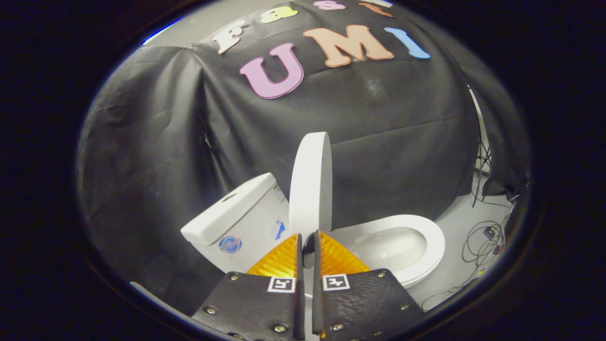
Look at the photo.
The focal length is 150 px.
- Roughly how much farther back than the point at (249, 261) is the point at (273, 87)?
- Approximately 353 millimeters
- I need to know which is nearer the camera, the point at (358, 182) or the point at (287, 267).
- The point at (287, 267)
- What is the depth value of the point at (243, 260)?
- Approximately 263 millimeters
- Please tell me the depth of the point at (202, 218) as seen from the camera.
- Approximately 290 millimeters
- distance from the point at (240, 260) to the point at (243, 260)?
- Approximately 8 millimeters
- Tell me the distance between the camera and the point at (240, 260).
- Approximately 257 millimeters
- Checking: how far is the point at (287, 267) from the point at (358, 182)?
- Approximately 674 millimeters
